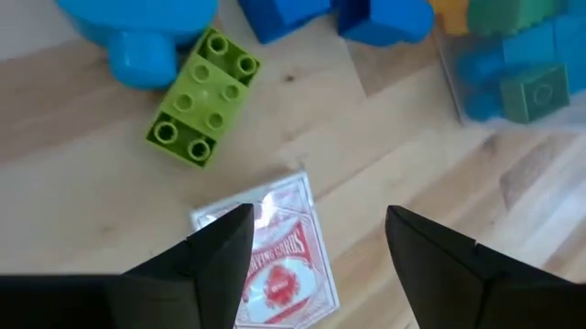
Measured end to end, the green block at (202,95) is approximately 6.1 cm.
The real-world width of the green block at (202,95) is close to 3.1 cm.
From the green block at (202,95) to the playing-card pack at (270,251) it is 9.7 cm.
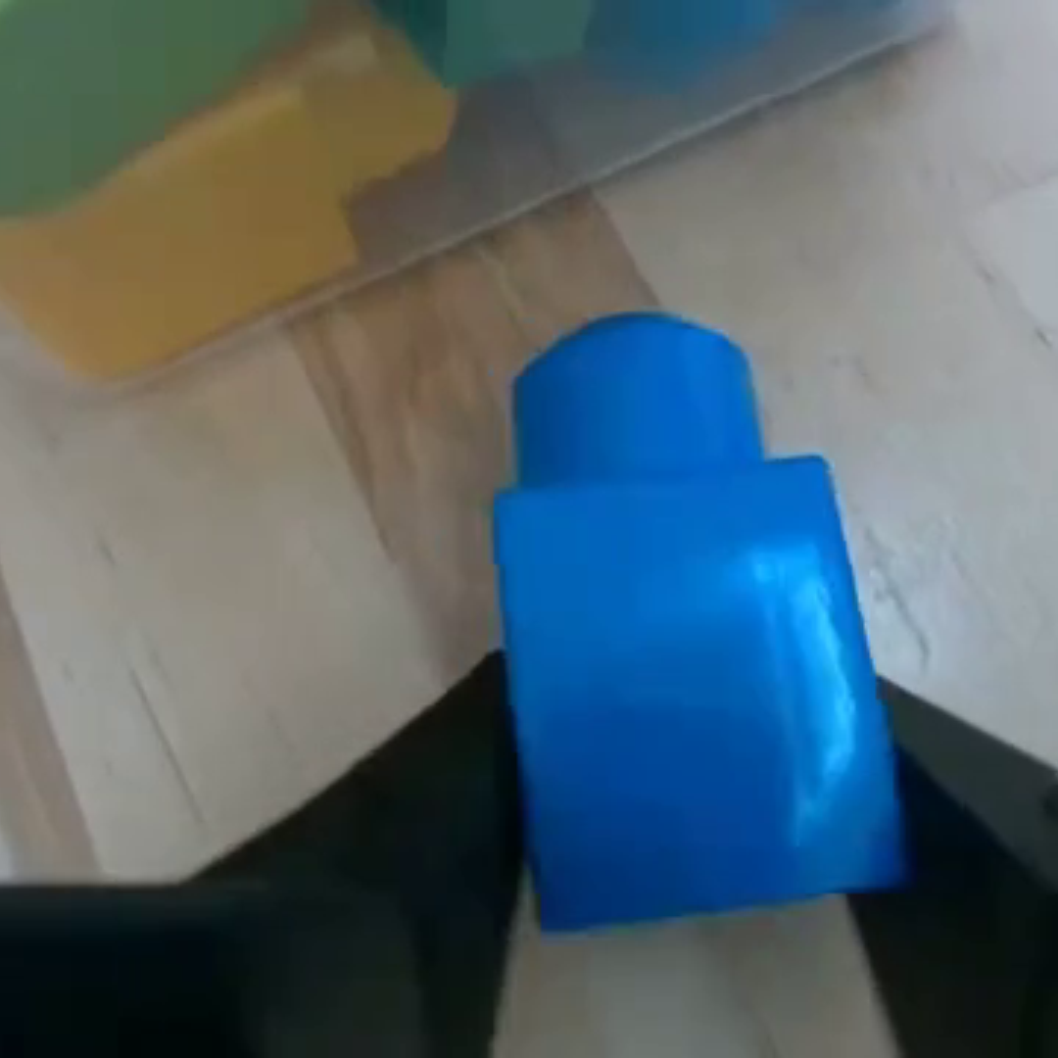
Measured end to end, the blue block at (695,692) is approximately 5.7 cm.
The real-world width of the blue block at (695,692) is close to 3.2 cm.
